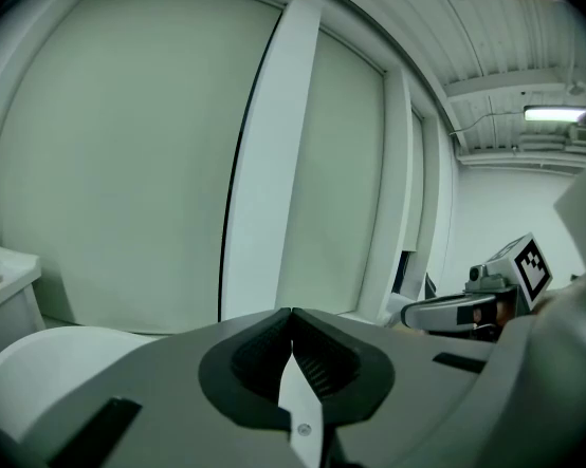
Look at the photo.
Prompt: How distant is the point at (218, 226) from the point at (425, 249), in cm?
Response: Estimated: 199.5 centimetres.

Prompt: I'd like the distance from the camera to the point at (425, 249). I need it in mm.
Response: It's roughly 1488 millimetres from the lens.

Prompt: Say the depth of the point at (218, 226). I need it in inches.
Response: It's about 26.0 inches away.

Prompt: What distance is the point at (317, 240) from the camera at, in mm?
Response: Depth: 934 millimetres.

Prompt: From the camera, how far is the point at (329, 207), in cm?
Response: Close to 93.3 centimetres.

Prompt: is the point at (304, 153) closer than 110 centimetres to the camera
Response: yep

